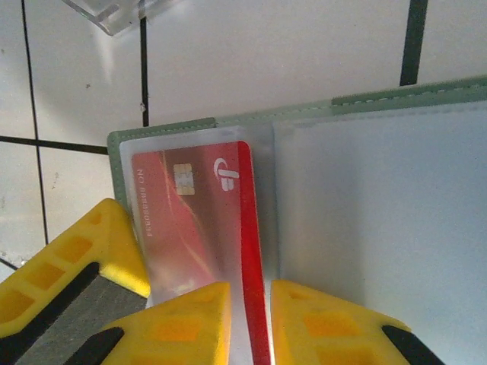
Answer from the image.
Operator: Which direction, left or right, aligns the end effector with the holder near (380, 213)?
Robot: Right, that's it.
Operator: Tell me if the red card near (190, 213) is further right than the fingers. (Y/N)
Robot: N
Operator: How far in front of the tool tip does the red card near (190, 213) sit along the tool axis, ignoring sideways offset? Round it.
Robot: 1 inch more.
